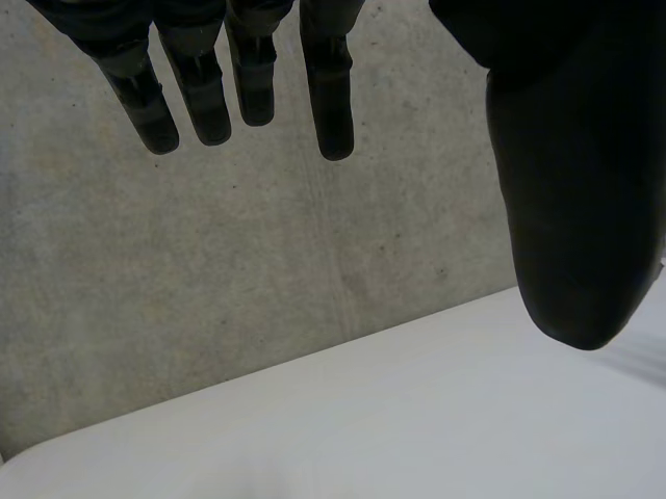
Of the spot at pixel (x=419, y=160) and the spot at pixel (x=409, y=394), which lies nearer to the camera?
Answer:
The spot at pixel (x=409, y=394)
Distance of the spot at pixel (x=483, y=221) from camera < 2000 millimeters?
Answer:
Yes
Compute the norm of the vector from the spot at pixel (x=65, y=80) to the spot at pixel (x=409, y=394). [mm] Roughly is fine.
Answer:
About 662 millimeters
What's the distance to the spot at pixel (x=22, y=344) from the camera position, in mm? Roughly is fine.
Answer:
About 602 millimeters
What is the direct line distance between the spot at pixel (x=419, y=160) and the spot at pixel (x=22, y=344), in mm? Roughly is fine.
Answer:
About 715 millimeters
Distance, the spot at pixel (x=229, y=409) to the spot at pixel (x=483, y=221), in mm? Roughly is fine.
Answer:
About 580 millimeters
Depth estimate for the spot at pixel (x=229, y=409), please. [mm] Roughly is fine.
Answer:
About 604 millimeters
